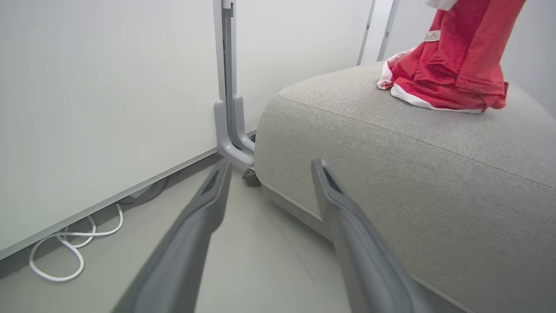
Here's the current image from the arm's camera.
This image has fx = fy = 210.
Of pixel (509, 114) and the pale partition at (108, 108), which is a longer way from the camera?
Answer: the pale partition at (108, 108)
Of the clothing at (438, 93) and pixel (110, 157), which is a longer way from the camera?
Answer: pixel (110, 157)
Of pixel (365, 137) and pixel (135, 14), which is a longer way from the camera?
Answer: pixel (135, 14)
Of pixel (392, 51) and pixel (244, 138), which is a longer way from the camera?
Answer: pixel (392, 51)
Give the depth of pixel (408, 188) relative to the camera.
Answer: 297 millimeters
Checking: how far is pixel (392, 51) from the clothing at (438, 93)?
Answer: 1092 millimeters
